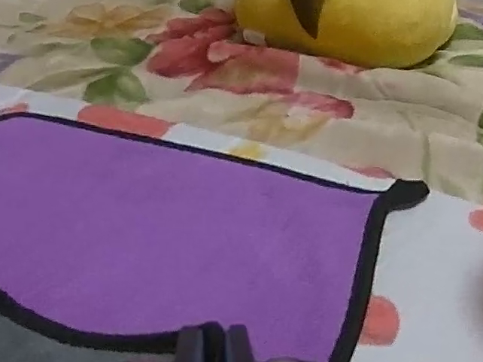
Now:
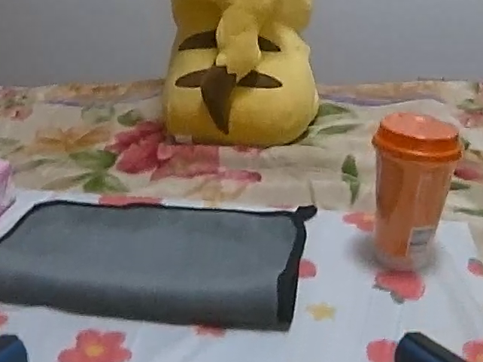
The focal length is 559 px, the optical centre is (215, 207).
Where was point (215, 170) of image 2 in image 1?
[287, 89]
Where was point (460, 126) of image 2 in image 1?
out of view
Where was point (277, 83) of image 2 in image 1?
out of view
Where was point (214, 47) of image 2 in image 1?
out of view
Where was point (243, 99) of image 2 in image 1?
out of view
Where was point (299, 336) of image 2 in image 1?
out of view
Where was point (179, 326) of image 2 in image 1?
out of view
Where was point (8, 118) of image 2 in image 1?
out of view
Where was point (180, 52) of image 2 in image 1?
out of view
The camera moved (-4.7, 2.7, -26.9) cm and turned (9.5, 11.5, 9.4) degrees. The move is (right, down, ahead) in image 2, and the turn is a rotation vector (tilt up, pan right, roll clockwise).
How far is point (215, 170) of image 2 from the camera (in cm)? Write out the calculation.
Same point in image 1: (287, 89)
Lens distortion: small
With the camera's turn undone = (287, 89) rotated by (-9.5, -11.5, -9.4) degrees = (162, 183)
Shift in x = 162 - 215 = -53 px
Pixels from centre = 162 - 215 = -53 px
Depth = (focal length * move right - pixels from centre * move ahead) / shift = (559 * (-4.7) - (-53) * (-26.9)) / (-53) = (-2627.3 - 1425.7) / (-53) = -4053 / (-53) = 76.5 cm
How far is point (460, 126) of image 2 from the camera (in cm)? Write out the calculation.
Same point in image 1: out of view, so can't triangulate
Depth by eye ≈ 88.8 cm
